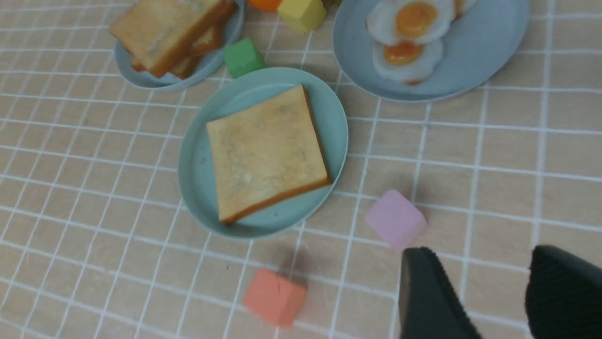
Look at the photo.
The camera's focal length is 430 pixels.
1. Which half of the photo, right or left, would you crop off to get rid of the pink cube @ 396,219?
Right.
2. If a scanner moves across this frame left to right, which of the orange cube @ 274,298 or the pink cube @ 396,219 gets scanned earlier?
The orange cube.
